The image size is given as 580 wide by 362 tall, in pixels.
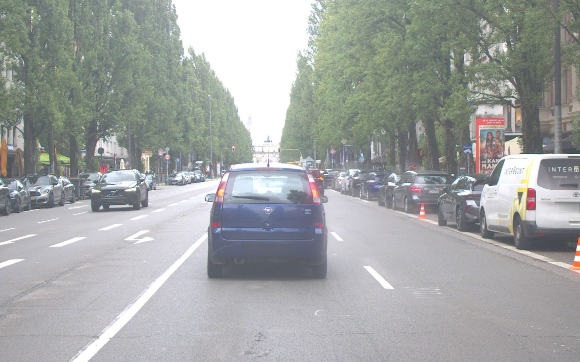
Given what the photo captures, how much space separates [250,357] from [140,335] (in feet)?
5.04

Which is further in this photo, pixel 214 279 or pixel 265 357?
pixel 214 279

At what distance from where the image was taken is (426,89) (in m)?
53.7

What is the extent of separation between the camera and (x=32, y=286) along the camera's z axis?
13.2 metres

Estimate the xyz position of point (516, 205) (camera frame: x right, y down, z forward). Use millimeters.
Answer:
(4599, 564, 20868)

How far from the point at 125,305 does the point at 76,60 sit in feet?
201

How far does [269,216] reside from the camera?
1347 cm

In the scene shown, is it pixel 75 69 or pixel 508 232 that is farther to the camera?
pixel 75 69

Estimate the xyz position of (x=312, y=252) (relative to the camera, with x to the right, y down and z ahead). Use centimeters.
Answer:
(31, 97, 1350)

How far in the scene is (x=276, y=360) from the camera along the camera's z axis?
8324 millimetres

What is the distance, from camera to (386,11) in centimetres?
6014

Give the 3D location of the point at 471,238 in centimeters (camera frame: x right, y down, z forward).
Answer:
(405, 134, 2282)

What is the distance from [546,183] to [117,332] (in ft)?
38.5

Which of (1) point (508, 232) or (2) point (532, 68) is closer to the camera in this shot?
(1) point (508, 232)

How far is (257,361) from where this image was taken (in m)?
8.15

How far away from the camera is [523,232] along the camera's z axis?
20.3 meters

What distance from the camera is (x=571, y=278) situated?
576 inches

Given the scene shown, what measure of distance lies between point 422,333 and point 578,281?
18.0 ft

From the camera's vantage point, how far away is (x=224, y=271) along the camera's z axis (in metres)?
13.7

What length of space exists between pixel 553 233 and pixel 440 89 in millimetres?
33878

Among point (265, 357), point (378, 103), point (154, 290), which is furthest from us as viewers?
point (378, 103)

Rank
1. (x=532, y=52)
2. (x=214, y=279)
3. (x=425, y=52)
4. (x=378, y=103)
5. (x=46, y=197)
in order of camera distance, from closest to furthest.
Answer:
(x=214, y=279) < (x=532, y=52) < (x=46, y=197) < (x=425, y=52) < (x=378, y=103)

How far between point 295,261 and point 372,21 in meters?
47.6
